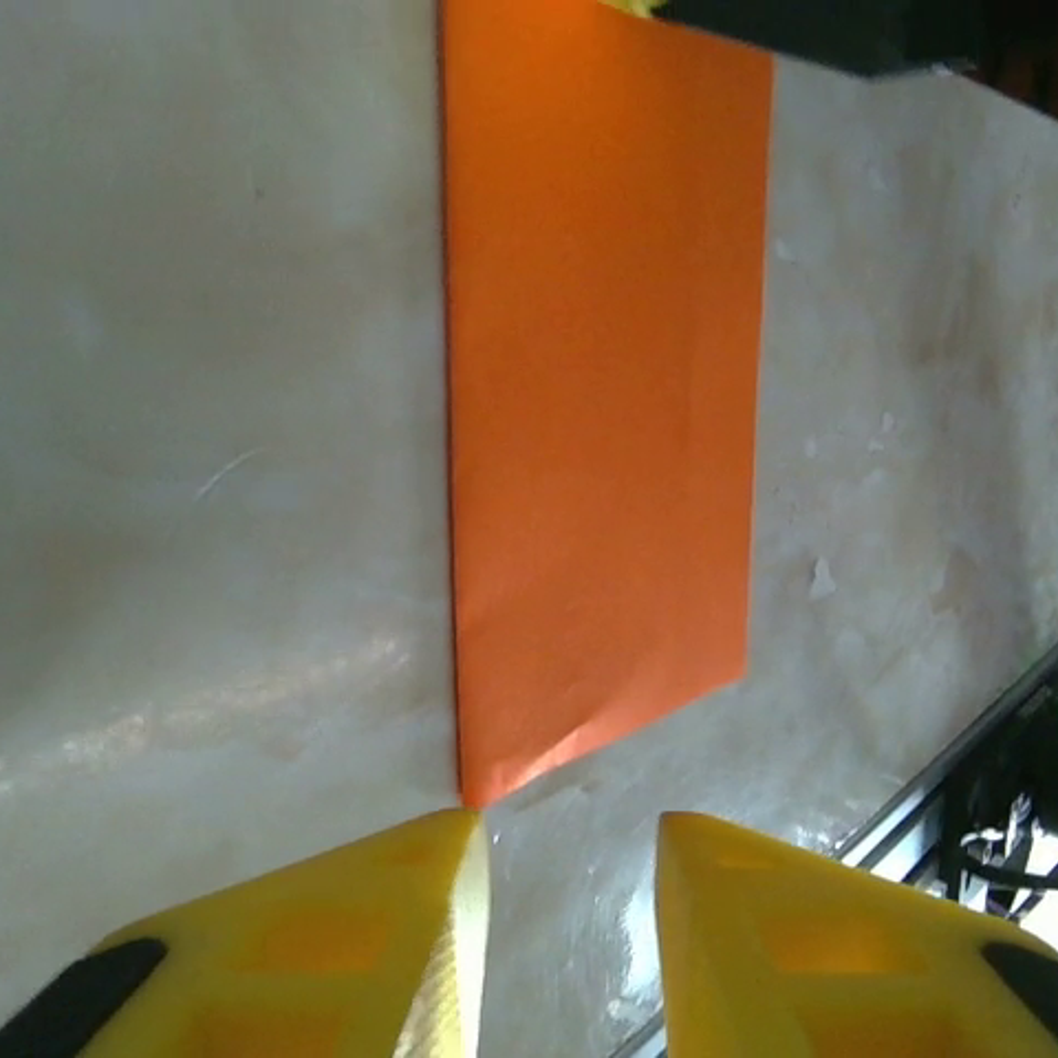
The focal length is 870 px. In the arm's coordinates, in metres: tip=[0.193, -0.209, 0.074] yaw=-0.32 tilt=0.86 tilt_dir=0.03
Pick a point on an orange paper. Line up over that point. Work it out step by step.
Orange paper: at (607, 131)
Spot straight below the gripper: (275, 700)
Error right in the image ≈ 0.073 m
Error up in the image ≈ 0.097 m
Image right, in the arm's axes = (cos(yaw), sin(yaw)) = (cos(-0.32), sin(-0.32)) = (0.949, -0.315)
Image up, in the arm's axes = (-sin(yaw), cos(yaw)) = (0.315, 0.949)
Move = error right × image right + error up × image up = 0.073 × (0.949, -0.315) + 0.097 × (0.315, 0.949) = (0.100, 0.069) m
New position = tip + move = (0.193, -0.209) + (0.100, 0.069) = (0.293, -0.140) m
Length of the move = √(0.100² + 0.069²) = 0.121 m
Lined up already (within 0.02 m)? 0.121 ≥ 0.02, so no
